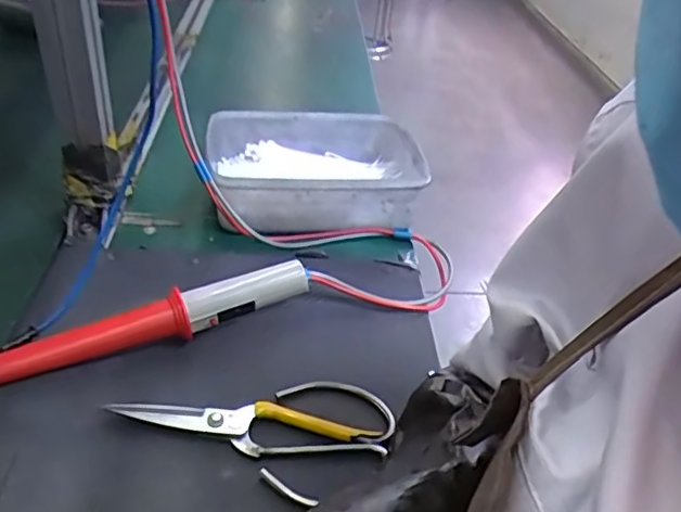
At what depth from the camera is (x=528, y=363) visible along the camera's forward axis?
0.280 meters

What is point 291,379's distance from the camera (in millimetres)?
528

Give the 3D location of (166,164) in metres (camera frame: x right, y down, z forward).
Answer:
(-0.211, -0.111, 0.754)

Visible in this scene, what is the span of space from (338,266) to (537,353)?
0.336 m

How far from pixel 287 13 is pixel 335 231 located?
1137 millimetres

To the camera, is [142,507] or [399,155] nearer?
[142,507]

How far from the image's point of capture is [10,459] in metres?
0.399

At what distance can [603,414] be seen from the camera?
0.211 metres

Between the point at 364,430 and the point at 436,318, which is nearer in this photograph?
the point at 364,430

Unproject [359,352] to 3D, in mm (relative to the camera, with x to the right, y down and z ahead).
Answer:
(17, 84, 545)

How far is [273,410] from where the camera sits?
0.445 meters

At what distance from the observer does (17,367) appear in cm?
44.2

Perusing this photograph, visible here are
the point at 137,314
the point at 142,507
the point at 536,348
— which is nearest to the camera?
the point at 536,348

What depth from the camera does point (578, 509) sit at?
200 millimetres

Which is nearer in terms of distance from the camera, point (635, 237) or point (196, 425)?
point (635, 237)

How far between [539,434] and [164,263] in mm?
435

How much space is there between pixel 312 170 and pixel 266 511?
0.437m

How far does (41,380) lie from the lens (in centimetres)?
45.1

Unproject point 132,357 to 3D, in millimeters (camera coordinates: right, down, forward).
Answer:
(-160, 78, 480)

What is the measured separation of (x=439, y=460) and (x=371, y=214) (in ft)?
1.169

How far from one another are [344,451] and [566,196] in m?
0.260

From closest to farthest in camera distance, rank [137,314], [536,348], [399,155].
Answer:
1. [536,348]
2. [137,314]
3. [399,155]

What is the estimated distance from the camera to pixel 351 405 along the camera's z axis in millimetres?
461
